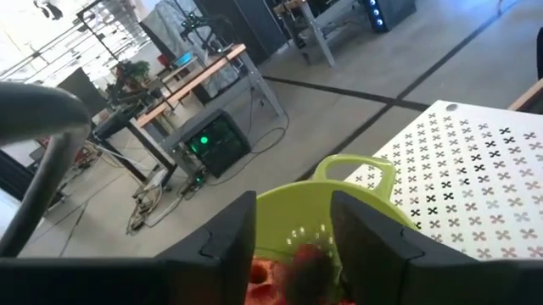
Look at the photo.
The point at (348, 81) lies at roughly 285.5 cm from the camera.
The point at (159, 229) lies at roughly 267.5 cm from the camera.
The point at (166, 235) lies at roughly 250.5 cm from the camera.
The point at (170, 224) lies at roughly 263.9 cm from the camera.
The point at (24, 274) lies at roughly 3.4 cm from the camera.
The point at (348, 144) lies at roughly 206.6 cm from the camera.
